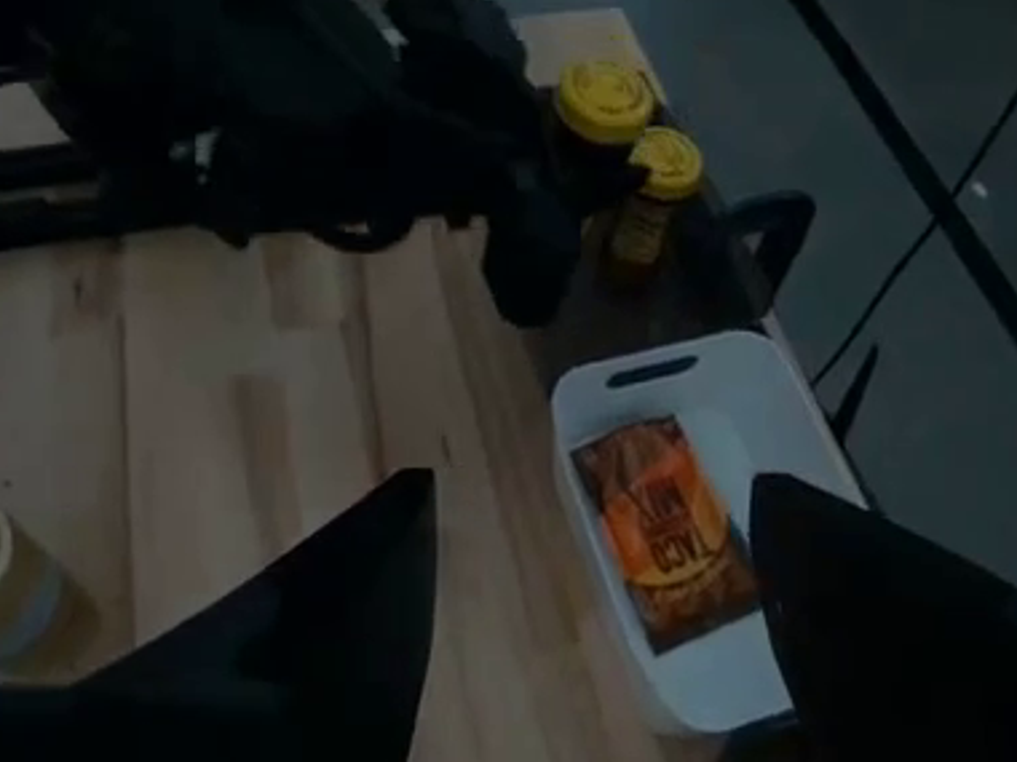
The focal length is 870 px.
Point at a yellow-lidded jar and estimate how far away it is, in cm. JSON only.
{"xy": [673, 177], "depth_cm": 52.5}
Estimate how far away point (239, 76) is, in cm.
31.3
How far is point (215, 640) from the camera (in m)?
0.063
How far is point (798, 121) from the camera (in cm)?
207.4
